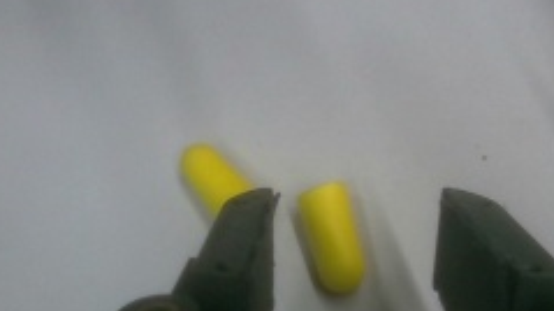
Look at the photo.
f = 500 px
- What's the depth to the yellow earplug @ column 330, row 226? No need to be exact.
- roughly 5 inches
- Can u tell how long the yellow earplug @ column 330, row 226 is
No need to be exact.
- roughly 1 inch
